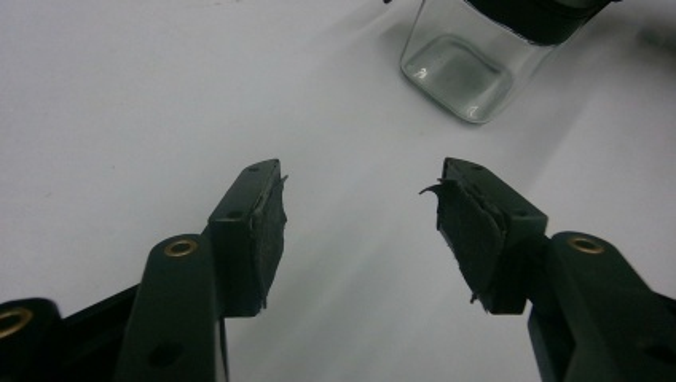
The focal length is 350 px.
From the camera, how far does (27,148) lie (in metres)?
0.170

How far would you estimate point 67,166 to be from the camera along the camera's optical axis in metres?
0.169

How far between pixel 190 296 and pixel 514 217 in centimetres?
6.6

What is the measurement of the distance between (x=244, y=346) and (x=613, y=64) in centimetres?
32.7

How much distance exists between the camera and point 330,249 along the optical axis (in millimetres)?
171

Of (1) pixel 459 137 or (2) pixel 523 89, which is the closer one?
(1) pixel 459 137

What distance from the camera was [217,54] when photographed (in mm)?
214

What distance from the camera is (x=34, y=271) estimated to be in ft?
0.480

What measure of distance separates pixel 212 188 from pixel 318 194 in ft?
0.176

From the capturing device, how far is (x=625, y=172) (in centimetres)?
22.2

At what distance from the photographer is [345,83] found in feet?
0.722

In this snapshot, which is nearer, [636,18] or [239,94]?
[239,94]

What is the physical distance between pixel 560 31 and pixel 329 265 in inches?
5.80

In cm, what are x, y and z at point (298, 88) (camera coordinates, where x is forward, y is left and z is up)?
(21.3, 2.4, 6.3)

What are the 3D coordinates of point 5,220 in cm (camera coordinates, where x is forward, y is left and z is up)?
(15.4, 14.9, -1.3)

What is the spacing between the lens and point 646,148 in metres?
0.234

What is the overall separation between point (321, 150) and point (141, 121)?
0.323 feet

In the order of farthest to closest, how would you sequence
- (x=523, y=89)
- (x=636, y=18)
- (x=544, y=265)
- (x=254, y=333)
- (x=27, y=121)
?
(x=636, y=18), (x=523, y=89), (x=27, y=121), (x=254, y=333), (x=544, y=265)

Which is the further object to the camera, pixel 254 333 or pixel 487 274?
pixel 254 333

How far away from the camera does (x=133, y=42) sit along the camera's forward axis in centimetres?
20.9

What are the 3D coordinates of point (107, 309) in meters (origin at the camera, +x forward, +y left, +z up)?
(0.067, 0.045, -0.023)

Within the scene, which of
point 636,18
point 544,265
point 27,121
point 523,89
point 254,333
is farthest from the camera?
point 636,18

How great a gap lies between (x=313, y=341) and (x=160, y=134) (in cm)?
13.2
